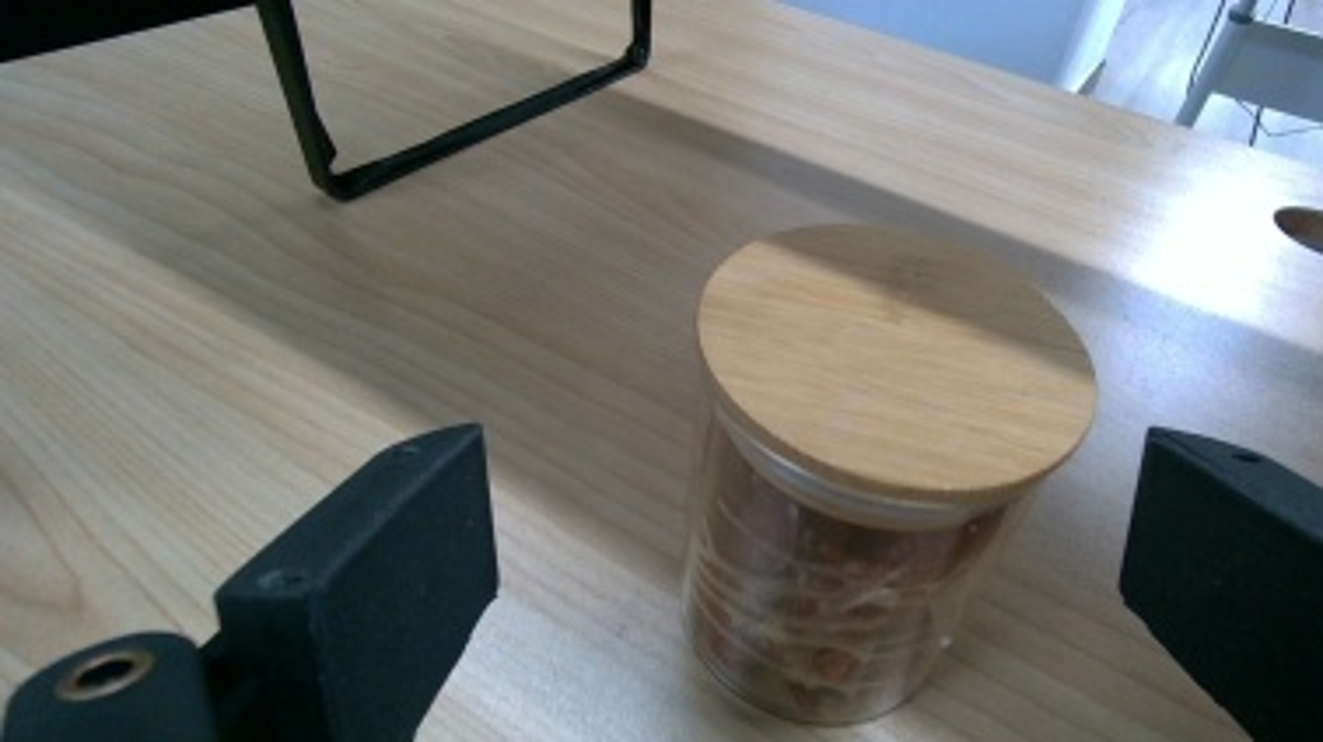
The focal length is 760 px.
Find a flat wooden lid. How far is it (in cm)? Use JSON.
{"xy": [901, 362], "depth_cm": 12.4}
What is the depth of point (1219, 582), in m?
0.083
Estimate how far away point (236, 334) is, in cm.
23.5
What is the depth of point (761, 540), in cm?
13.0
